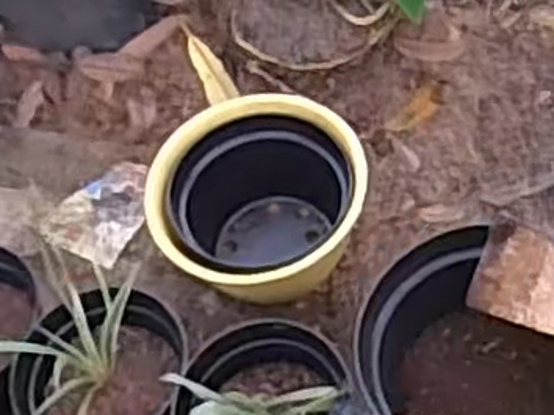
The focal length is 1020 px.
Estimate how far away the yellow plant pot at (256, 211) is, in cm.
87.2
